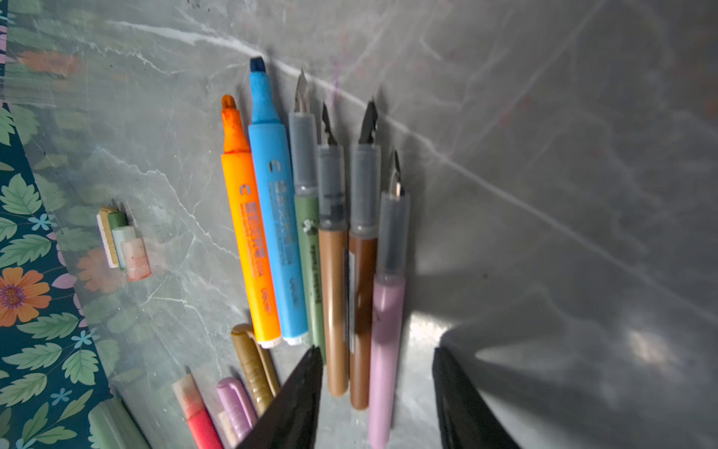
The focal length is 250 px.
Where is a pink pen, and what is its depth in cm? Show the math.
Pixel: (390, 279)
Edge pixels: (373, 298), (403, 301)
Apparent size = √((403 − 373)² + (301 − 298)²) = 30 px
Real size ≈ 1.1 cm
Depth = focal length × real size ÷ apparent size = 250 × 1.1 ÷ 30 = 9.2 cm
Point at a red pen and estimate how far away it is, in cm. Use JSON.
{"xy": [200, 424], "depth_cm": 23.8}
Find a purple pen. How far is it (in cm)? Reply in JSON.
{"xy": [235, 401], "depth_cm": 18.7}
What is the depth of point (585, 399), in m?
0.075
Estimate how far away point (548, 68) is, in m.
0.064
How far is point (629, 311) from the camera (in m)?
0.066
